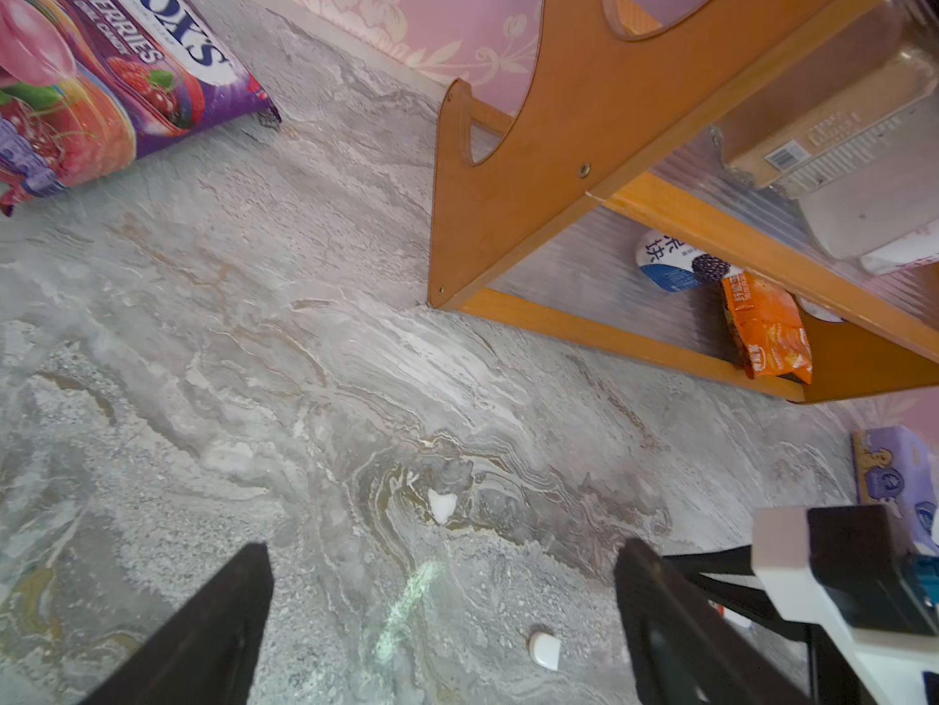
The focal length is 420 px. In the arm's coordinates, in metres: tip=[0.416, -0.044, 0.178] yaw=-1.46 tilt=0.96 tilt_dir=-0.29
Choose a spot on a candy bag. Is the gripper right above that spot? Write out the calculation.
Candy bag: pixel (53, 59)
Spot straight below the gripper: (297, 527)
Error right in the image ≈ -0.148 m
Error up in the image ≈ 0.200 m
Image right, in the arm's axes = (cos(yaw), sin(yaw)) = (cos(-1.46), sin(-1.46)) = (0.111, -0.994)
Image up, in the arm's axes = (-sin(yaw), cos(yaw)) = (0.994, 0.111)
Move = error right × image right + error up × image up = -0.148 × (0.111, -0.994) + 0.200 × (0.994, 0.111) = (0.182, 0.169) m
Target = tip + move = (0.416, -0.044) + (0.182, 0.169) = (0.598, 0.125) m
Length of the move = √(0.182² + 0.169²) = 0.248 m
Lined up (within 0.02 m)? 0.248 ≥ 0.02, so no
